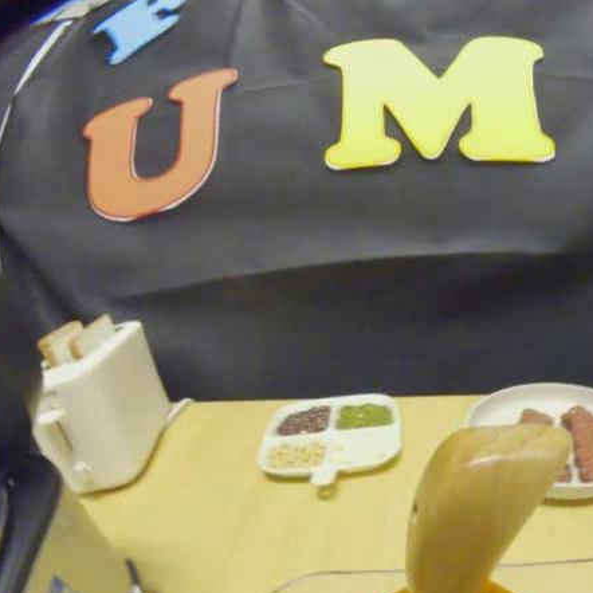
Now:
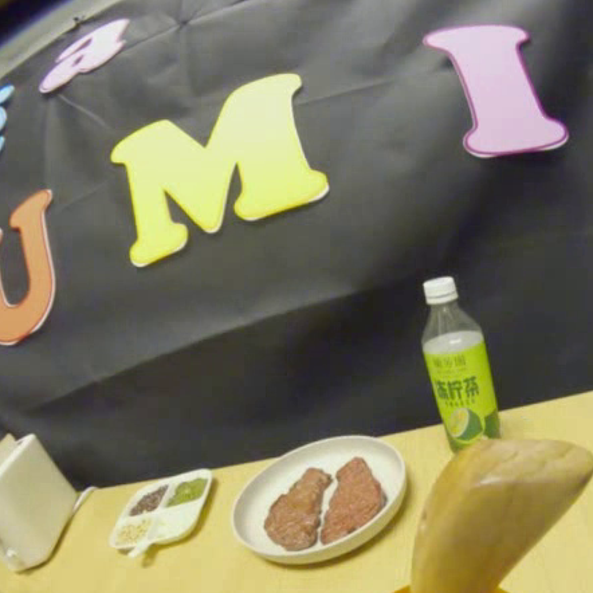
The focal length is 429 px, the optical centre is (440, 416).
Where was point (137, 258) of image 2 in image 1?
[333, 160]
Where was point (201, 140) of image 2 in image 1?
[436, 70]
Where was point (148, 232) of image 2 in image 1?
[353, 138]
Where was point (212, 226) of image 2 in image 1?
[431, 152]
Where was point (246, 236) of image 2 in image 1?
[458, 173]
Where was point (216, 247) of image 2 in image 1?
[424, 174]
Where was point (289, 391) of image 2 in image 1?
[463, 334]
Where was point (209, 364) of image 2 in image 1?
[386, 288]
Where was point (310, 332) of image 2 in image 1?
[506, 281]
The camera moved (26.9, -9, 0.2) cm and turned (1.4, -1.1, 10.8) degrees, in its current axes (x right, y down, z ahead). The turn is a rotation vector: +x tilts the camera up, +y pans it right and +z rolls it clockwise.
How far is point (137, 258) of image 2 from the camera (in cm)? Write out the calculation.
Match in image 1: (333, 160)
Lens distortion: too large to triangulate
Depth ≈ 53.8 cm
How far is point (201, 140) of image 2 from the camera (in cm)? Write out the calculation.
Match in image 1: (436, 70)
Lens distortion: too large to triangulate
Depth ≈ 47.0 cm
